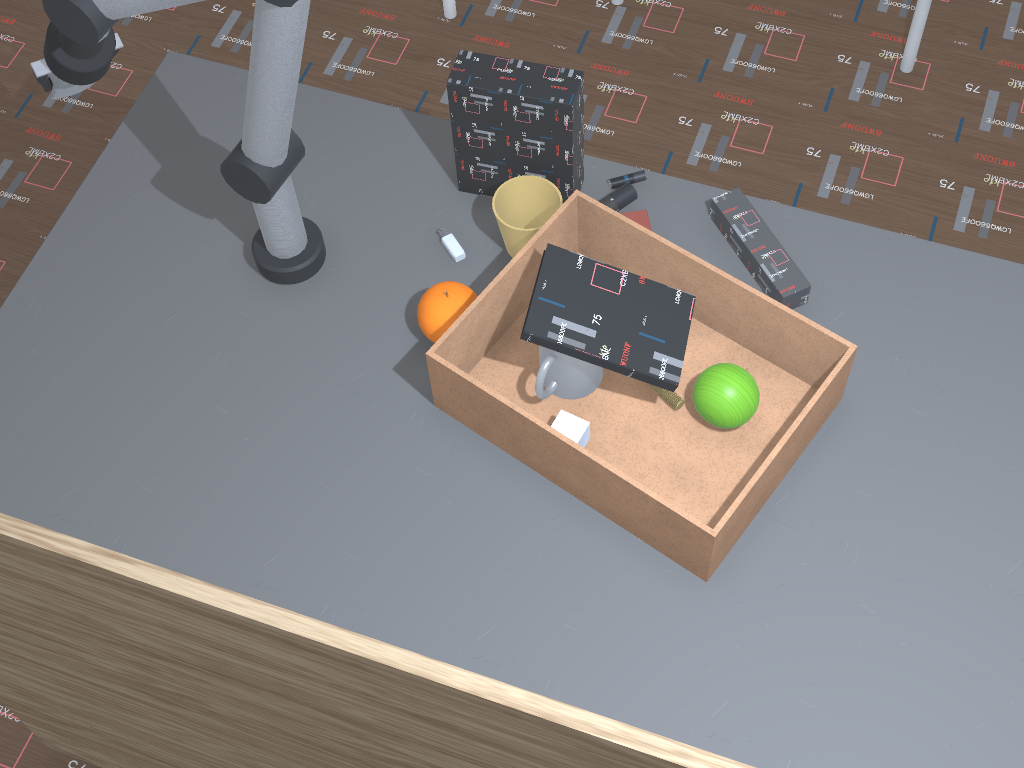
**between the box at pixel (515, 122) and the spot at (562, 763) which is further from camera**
the box at pixel (515, 122)

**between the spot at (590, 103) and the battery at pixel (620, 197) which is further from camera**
the spot at (590, 103)

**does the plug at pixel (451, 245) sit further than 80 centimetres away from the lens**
yes

